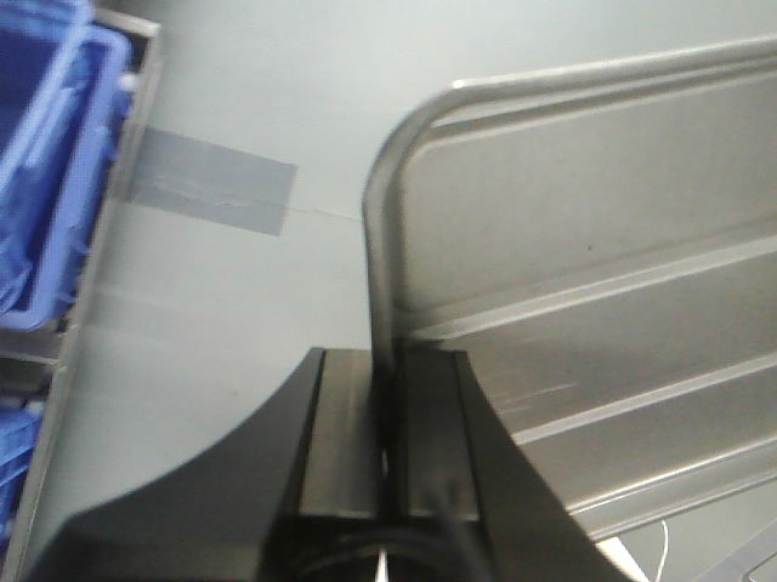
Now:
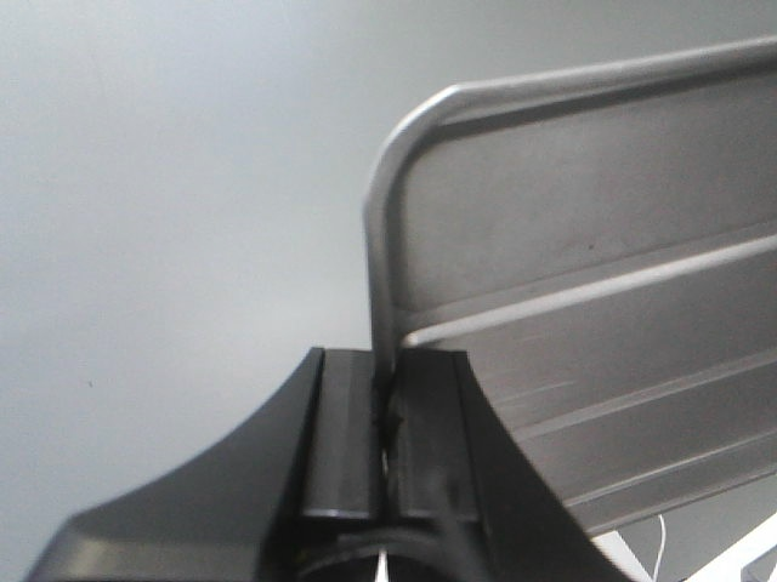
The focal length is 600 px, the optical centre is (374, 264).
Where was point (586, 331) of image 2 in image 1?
[587, 330]
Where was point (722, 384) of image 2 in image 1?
[723, 384]
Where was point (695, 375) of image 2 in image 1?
[695, 375]
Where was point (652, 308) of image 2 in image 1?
[652, 307]
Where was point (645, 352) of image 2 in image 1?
[645, 351]
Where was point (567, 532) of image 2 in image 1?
on the gripper
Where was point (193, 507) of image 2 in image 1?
on the gripper
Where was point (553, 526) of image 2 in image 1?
on the gripper
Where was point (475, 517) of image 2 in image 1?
on the gripper
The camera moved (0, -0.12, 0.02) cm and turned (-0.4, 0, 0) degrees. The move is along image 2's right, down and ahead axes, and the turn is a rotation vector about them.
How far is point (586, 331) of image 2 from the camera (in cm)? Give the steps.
Same point in image 1: (587, 330)
Lens distortion: small
Without the rotation = (587, 330) rotated by (0.4, 0, 0) degrees = (587, 326)
Parallax in y = 326 - 331 = -5 px, too small to triangulate
Depth ~ 15.5 cm
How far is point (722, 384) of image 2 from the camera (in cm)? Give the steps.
Same point in image 1: (723, 384)
Lens distortion: small
Without the rotation = (723, 384) rotated by (0.4, 0, 0) degrees = (723, 380)
Parallax in y = 380 - 384 = -4 px, too small to triangulate
Depth ~ 18.5 cm
